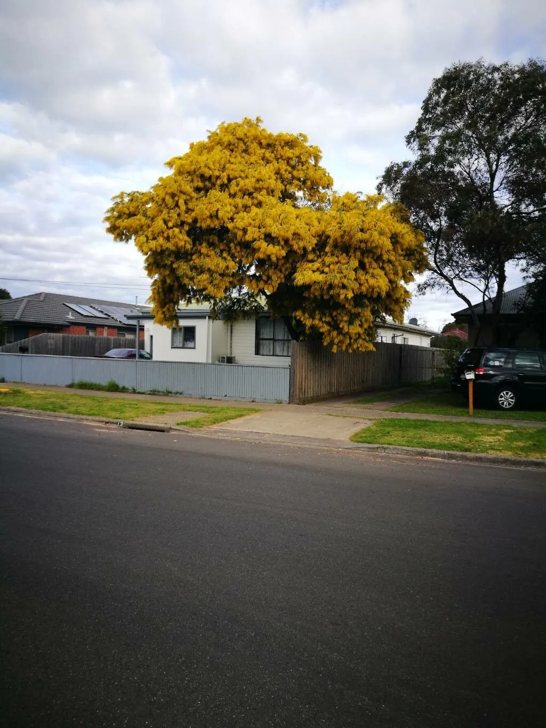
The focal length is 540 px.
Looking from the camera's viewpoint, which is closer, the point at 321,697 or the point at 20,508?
the point at 321,697

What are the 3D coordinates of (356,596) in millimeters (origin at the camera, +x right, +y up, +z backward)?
(598, -1651, -3838)

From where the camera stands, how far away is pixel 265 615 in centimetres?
354

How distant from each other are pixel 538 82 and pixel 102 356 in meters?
25.7

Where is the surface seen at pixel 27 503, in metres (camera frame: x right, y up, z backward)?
(-2.65, -1.51, -5.83)

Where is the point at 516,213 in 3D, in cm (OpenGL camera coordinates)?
(711, 439, -1574)

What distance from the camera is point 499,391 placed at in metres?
14.7

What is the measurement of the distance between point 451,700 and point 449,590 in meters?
1.28

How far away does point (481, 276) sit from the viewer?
58.3ft

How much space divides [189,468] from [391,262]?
31.2 ft

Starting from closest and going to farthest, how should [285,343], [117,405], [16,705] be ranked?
[16,705], [117,405], [285,343]

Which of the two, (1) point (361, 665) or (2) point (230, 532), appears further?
(2) point (230, 532)

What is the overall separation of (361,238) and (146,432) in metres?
7.23

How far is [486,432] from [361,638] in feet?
28.1

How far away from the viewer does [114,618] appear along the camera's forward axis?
347 centimetres

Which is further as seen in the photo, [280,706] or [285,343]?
[285,343]

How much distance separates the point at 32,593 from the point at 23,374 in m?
19.4

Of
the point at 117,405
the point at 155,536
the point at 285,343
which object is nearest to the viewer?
the point at 155,536

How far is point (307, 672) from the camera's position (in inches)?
116

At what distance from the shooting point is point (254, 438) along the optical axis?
10719 millimetres

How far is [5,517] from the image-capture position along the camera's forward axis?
17.5 ft

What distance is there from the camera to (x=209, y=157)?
49.7ft

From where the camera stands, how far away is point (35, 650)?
3.11m
